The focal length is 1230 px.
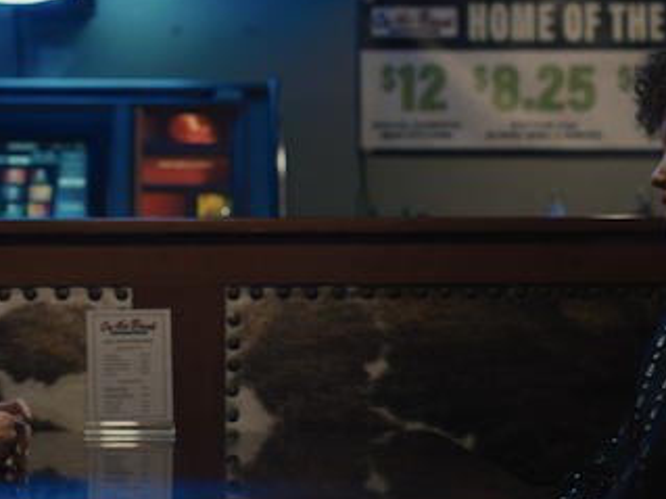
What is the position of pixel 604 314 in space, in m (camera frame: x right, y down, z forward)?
(0.52, 0.12, 2.44)

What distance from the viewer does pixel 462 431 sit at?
7.82 ft

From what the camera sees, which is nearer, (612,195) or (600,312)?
(600,312)

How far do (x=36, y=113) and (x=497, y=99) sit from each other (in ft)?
6.47

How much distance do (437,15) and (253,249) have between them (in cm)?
320

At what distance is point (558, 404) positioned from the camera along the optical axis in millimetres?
2409

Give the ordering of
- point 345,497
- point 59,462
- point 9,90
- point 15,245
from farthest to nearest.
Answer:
1. point 9,90
2. point 15,245
3. point 59,462
4. point 345,497

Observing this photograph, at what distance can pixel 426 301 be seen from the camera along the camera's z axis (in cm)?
240

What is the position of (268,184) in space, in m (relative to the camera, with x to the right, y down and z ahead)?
(-0.27, -0.27, 5.11)

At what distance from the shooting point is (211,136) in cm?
514

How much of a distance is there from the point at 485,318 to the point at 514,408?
18 centimetres

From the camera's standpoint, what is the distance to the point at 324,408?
7.69 feet

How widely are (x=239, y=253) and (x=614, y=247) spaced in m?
0.73

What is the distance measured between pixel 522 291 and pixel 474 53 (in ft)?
10.2

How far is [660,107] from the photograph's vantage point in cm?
214

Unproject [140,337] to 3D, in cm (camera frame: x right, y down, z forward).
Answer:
(-36, 17, 229)

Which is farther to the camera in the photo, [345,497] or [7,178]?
[7,178]

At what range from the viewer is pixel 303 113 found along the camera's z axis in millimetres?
5358

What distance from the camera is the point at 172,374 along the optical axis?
230 cm

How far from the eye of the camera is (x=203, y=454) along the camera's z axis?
1847mm

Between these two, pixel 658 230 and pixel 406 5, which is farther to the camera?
pixel 406 5

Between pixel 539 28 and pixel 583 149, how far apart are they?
0.55 m

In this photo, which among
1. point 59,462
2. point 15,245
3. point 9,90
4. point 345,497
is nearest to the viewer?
point 345,497
